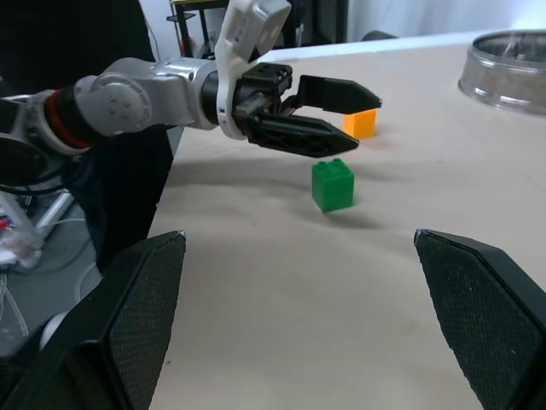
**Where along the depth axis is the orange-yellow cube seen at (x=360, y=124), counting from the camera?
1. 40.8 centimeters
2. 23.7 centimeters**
1. 40.8 centimeters

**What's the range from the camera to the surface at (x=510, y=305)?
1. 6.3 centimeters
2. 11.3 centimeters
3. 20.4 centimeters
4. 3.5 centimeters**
1. 6.3 centimeters

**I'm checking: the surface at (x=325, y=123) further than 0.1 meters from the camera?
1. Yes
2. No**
1. Yes

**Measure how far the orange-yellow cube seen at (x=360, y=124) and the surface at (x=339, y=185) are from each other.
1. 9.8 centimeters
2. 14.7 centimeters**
2. 14.7 centimeters

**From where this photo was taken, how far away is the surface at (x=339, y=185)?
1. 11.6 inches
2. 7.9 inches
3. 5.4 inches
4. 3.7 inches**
1. 11.6 inches

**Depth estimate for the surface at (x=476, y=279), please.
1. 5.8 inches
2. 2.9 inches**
2. 2.9 inches

